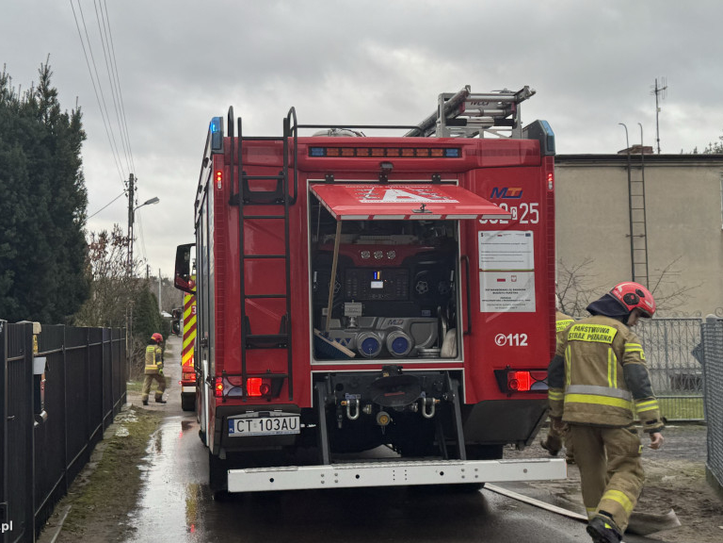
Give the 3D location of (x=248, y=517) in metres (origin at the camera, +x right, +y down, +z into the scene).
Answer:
(-1.00, 2.16, 7.96)

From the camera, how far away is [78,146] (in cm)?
1678

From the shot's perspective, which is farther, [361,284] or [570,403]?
[361,284]

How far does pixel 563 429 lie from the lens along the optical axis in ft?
21.3

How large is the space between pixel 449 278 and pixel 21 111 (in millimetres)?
10533

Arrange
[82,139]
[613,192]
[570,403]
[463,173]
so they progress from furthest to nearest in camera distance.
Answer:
[613,192]
[82,139]
[463,173]
[570,403]

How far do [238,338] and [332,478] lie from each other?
130 centimetres

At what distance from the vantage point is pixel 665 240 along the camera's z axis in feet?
71.5

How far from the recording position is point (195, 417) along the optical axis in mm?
18148

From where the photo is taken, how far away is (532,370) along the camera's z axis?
7.33 meters

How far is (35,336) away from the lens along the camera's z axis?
7.01m

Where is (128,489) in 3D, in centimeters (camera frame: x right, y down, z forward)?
(-245, 230, 948)

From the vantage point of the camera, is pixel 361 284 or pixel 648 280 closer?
pixel 361 284

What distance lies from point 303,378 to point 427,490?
282cm

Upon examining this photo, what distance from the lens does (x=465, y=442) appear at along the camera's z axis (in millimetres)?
7578

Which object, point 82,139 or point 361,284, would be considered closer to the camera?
point 361,284

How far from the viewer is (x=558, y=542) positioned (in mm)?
6765

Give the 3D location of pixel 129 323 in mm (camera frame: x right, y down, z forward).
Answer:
(-8095, 1824, 31413)

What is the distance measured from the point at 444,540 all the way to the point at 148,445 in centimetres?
748

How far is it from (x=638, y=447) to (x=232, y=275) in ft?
10.3

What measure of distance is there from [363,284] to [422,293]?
0.52 m

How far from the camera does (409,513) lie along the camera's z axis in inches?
318

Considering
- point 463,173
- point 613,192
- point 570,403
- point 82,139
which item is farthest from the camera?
point 613,192
